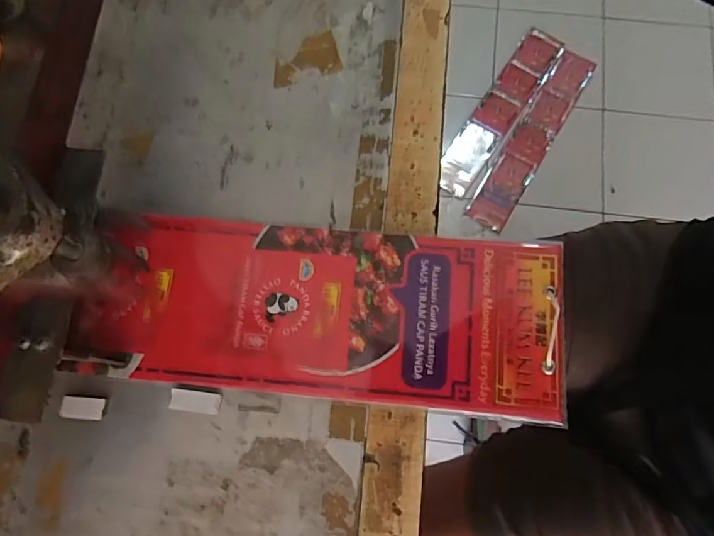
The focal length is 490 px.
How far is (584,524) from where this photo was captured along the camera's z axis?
0.48 meters

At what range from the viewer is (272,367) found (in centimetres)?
29.8

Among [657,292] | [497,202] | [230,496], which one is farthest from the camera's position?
[497,202]

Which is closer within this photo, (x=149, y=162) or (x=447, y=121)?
(x=149, y=162)

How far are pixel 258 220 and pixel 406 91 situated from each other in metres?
0.14

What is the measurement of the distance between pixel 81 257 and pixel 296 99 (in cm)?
19.5

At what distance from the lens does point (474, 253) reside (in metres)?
0.31

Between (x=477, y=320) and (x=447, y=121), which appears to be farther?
(x=447, y=121)

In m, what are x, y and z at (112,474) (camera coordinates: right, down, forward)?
(-0.142, 0.120, 0.287)

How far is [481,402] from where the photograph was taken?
0.29 metres

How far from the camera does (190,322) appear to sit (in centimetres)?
30.8

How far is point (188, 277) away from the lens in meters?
0.32

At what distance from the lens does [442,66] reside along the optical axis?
0.35 m

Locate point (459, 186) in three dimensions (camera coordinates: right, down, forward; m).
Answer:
(0.273, -0.216, 1.308)

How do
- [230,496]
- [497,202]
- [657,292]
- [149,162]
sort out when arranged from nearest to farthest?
[230,496] → [149,162] → [657,292] → [497,202]

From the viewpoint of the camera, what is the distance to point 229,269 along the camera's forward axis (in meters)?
0.32

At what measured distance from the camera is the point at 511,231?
1283 mm

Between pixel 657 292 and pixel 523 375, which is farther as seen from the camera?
pixel 657 292

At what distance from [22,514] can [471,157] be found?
1.24m

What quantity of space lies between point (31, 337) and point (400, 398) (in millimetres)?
207

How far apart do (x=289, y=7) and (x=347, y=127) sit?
109mm

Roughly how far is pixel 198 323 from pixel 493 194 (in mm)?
1119

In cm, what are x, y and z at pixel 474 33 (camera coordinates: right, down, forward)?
(34.0, -67.7, 142.2)
